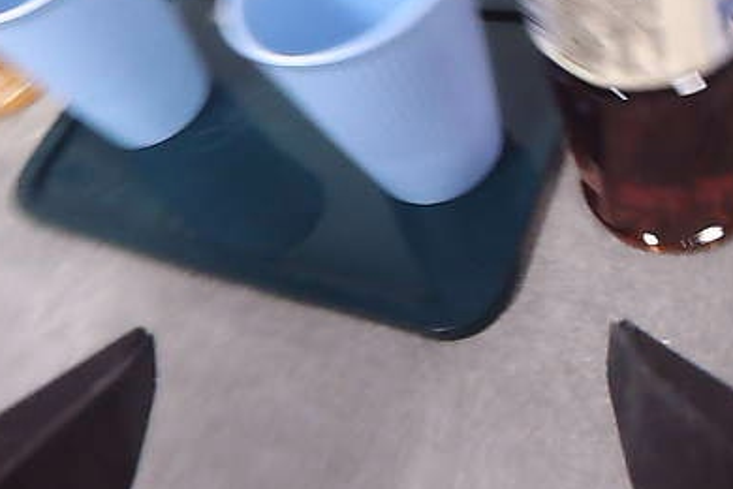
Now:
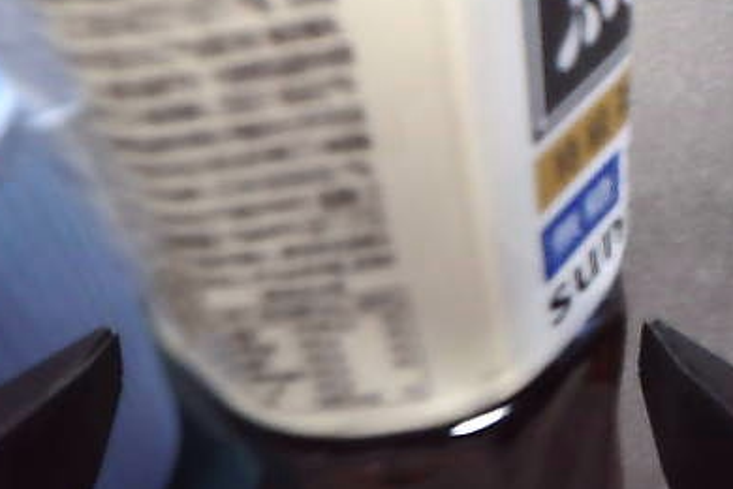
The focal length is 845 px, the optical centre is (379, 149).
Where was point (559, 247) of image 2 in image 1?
[730, 5]
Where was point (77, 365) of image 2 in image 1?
on the gripper
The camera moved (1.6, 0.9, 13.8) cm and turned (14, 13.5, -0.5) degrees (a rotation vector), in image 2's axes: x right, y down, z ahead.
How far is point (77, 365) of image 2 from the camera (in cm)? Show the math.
In image 1: it moves with the camera, so can't triangulate
Estimated depth ≈ 10.8 cm
